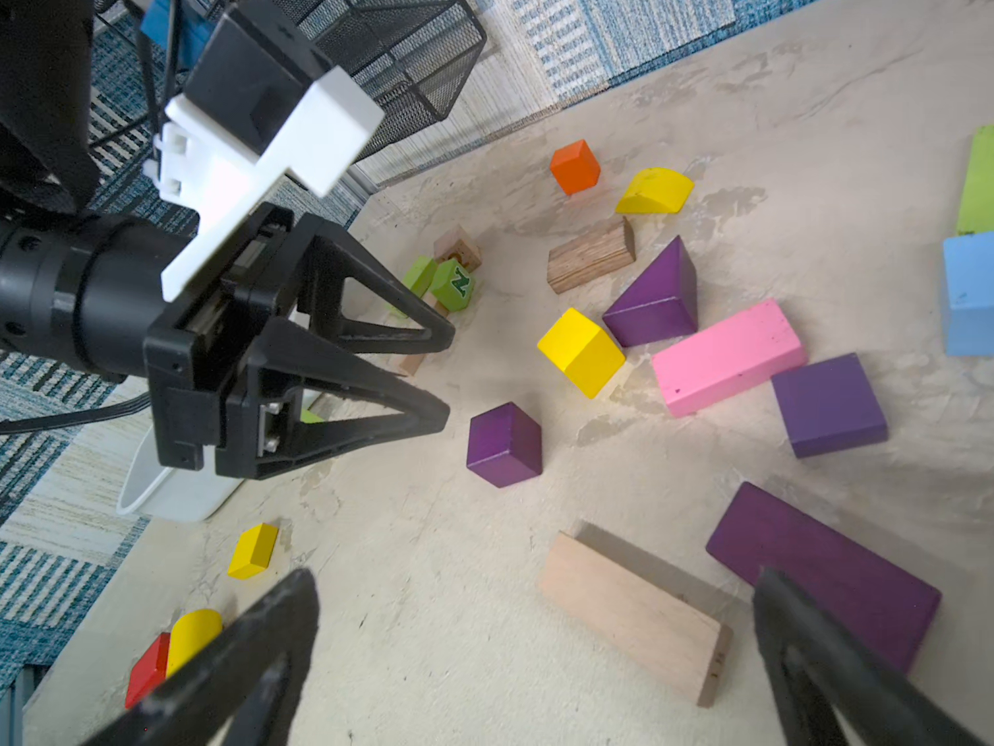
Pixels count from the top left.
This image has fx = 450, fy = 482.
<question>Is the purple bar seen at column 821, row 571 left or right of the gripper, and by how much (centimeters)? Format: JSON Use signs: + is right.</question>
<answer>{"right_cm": 9.0}</answer>
